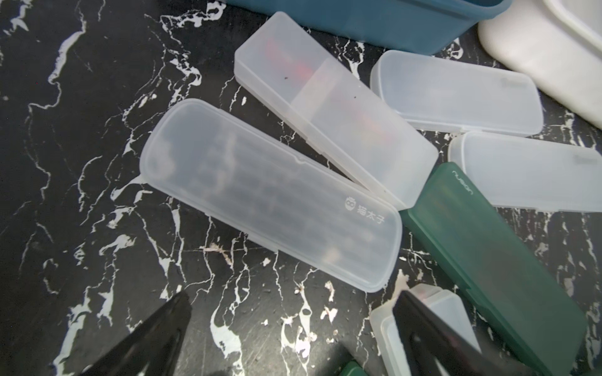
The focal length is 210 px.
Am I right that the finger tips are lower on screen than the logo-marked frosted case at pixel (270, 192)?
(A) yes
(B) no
A
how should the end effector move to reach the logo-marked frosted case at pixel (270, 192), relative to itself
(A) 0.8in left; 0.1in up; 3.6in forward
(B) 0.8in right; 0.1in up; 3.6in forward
A
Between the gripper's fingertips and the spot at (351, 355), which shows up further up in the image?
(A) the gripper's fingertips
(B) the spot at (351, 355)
A
